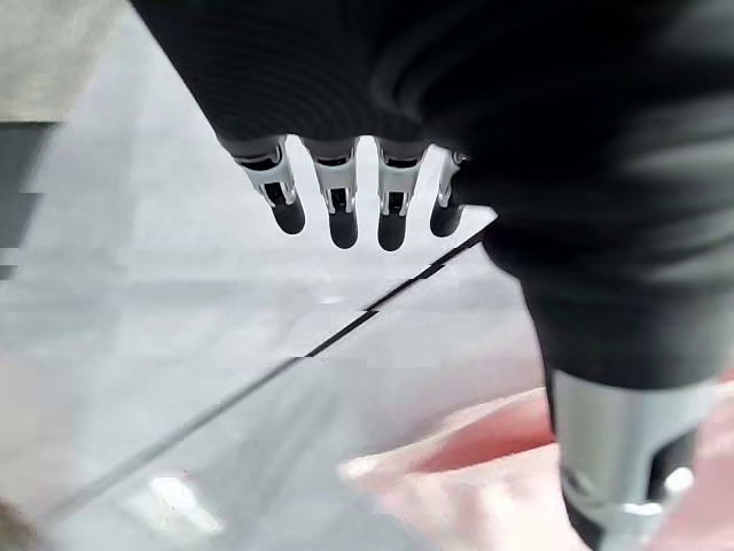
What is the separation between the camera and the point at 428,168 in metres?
0.218

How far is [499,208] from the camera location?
0.213ft

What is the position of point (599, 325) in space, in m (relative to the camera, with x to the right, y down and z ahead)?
(0.042, 0.005, 0.066)

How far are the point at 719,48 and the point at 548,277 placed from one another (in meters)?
0.036

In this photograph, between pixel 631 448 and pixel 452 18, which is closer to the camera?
pixel 452 18

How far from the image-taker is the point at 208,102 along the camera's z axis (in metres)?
0.079

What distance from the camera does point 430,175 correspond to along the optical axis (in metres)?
0.220

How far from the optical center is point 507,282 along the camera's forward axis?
0.242 meters

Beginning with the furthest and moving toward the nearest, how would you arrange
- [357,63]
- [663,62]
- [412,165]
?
[412,165]
[357,63]
[663,62]

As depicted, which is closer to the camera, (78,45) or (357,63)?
(357,63)

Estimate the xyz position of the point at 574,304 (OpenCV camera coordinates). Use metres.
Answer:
(0.037, 0.001, 0.065)

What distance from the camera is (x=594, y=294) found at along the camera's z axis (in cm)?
6.2

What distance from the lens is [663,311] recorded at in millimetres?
60

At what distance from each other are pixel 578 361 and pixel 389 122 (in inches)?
2.53

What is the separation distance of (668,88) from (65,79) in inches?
11.82

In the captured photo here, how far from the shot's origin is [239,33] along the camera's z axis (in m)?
0.061

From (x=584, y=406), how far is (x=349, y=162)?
9.8 centimetres

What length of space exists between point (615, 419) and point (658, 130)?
2.21 inches

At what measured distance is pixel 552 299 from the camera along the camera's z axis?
67 mm

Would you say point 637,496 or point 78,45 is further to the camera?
point 78,45

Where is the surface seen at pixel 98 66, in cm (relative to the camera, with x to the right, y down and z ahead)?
(-16.2, -13.6, 20.5)

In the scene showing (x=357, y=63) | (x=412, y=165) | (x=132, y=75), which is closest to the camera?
(x=357, y=63)

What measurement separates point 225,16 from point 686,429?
113 millimetres
